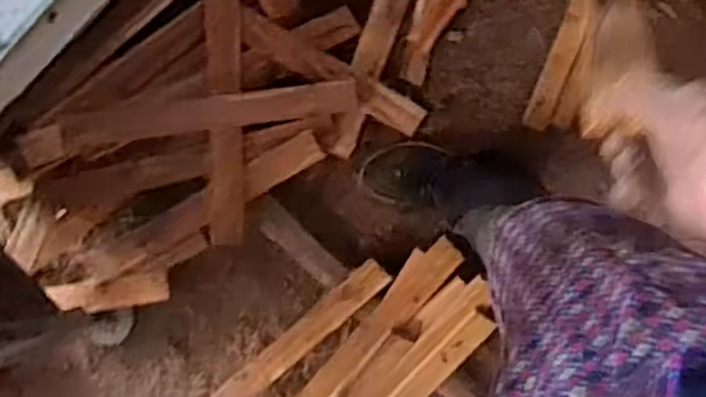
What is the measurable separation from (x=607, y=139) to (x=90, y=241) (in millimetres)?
1161

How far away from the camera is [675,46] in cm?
126.8

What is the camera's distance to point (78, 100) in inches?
53.59

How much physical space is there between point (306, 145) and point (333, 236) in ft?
0.56

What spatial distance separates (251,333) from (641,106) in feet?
3.48

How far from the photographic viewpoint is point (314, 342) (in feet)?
4.60

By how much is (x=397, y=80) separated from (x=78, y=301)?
28.50 inches

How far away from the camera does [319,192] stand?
1390 millimetres

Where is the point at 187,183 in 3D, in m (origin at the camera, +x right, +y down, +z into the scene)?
(-0.277, -0.023, 1.415)

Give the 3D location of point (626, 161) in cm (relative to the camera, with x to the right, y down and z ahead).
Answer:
(19.7, -2.7, 53.9)

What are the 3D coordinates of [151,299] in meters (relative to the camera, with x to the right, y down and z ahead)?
(-0.358, 0.188, 1.486)

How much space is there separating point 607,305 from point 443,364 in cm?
77.9

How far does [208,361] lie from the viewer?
149.3 centimetres

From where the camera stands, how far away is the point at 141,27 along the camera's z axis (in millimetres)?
1372

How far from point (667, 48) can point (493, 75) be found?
29.9 cm

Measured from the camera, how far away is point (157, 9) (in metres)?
1.37

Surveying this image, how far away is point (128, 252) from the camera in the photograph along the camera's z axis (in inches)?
59.93

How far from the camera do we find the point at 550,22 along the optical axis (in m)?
1.32
